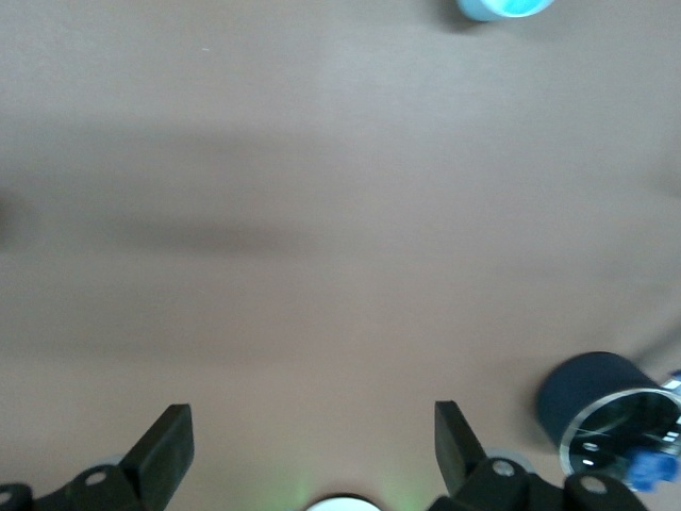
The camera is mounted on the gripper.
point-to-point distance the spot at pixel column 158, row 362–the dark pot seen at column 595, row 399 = 561 mm
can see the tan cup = false
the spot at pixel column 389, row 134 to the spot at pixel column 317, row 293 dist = 210 mm
